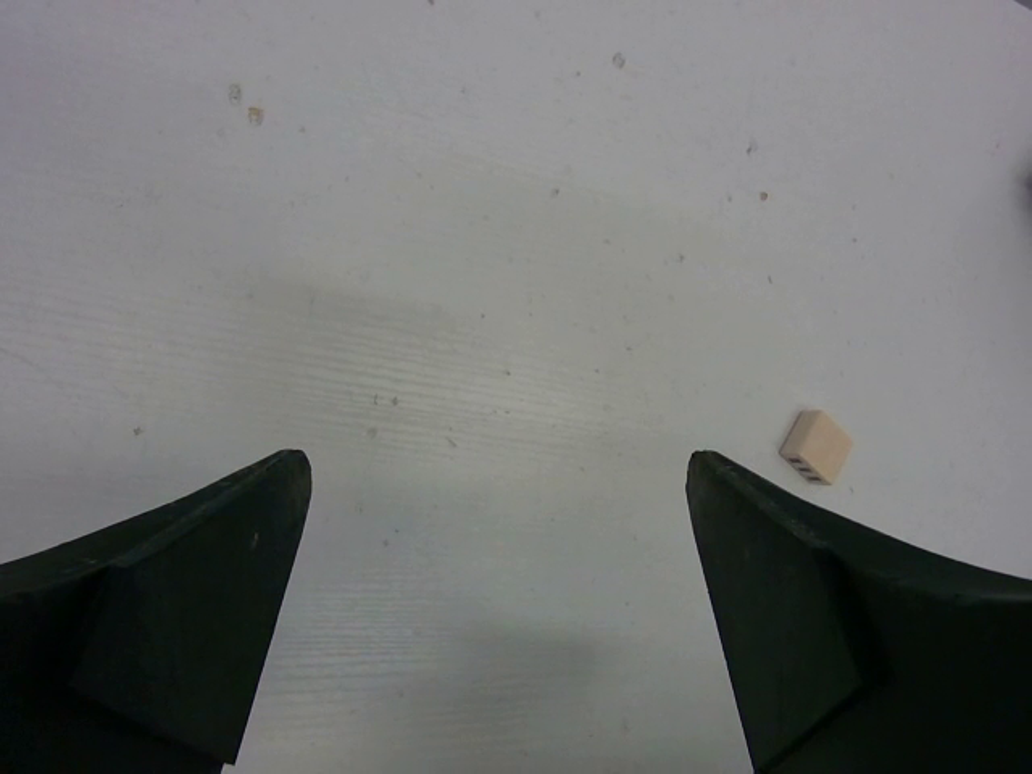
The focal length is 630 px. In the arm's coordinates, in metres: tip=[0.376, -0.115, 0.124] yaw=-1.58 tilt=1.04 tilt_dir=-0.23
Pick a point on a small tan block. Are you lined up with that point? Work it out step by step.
Small tan block: at (815, 447)
Spot straight below the gripper: (397, 494)
Error right in the picture ≈ 0.231 m
Error up in the picture ≈ 0.027 m
Picture right, in the arm's axes = (cos(yaw), sin(yaw)) = (cos(-1.58), sin(-1.58)) = (-0.009, -1.000)
Picture up, in the arm's axes = (-sin(yaw), cos(yaw)) = (1.000, -0.009)
Move = error right × picture right + error up × picture up = 0.231 × (-0.009, -1.000) + 0.027 × (1.000, -0.009) = (0.025, -0.231) m
Goal = tip + move = (0.376, -0.115) + (0.025, -0.231) = (0.401, -0.346) m
Distance to move = √(0.025² + (-0.231)²) = 0.232 m
Lined up (within 0.02 m)? 0.232 ≥ 0.02, so no
